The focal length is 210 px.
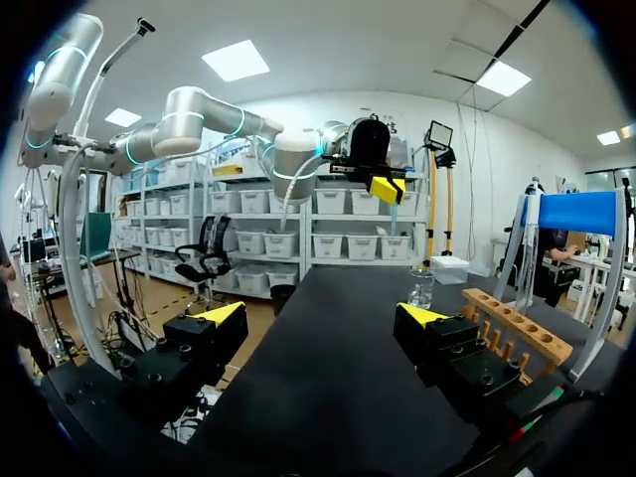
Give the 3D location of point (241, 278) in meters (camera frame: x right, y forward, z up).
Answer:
(-0.833, 2.030, -0.483)

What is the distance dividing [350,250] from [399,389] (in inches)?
67.79

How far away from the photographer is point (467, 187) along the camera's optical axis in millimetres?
2186

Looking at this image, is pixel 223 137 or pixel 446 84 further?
pixel 223 137

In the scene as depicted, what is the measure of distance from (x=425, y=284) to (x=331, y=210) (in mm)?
1581

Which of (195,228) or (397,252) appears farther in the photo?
(195,228)

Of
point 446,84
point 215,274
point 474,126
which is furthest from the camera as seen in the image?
point 474,126

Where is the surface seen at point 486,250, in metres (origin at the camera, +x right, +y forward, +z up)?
(2.231, 2.201, -0.255)

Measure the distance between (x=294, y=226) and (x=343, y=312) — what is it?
1.962 metres

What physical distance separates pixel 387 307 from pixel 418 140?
8.088 ft

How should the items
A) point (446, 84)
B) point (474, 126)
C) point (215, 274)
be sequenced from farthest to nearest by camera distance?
point (474, 126)
point (446, 84)
point (215, 274)

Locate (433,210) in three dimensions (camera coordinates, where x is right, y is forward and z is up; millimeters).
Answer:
(1003, 1694, 198)

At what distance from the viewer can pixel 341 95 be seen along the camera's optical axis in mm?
2319

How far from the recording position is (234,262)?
2.414 metres

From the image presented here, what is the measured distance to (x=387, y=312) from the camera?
41.8 centimetres

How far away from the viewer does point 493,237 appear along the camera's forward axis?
2181mm

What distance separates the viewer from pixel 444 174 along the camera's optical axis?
7.274ft

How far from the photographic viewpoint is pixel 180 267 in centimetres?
161.8

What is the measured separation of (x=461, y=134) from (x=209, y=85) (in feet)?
11.244

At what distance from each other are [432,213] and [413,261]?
0.513 m

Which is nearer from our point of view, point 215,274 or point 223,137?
point 215,274

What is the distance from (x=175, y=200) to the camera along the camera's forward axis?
2.159m

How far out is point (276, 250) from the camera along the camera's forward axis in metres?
1.966
